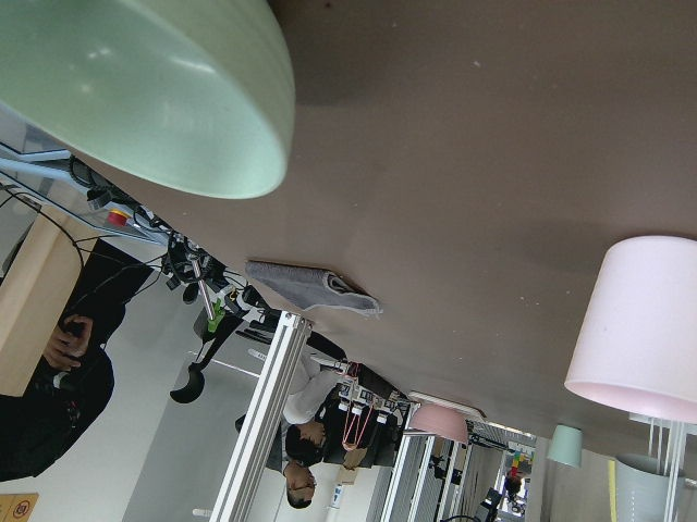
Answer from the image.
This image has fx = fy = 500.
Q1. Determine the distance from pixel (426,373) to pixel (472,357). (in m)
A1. 0.342

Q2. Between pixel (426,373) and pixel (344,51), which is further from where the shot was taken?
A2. pixel (426,373)

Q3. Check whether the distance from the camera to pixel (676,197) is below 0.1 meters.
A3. No.

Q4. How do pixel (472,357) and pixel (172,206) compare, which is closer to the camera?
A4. pixel (172,206)

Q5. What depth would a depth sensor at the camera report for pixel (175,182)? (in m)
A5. 0.236

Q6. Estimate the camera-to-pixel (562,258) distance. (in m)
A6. 0.323

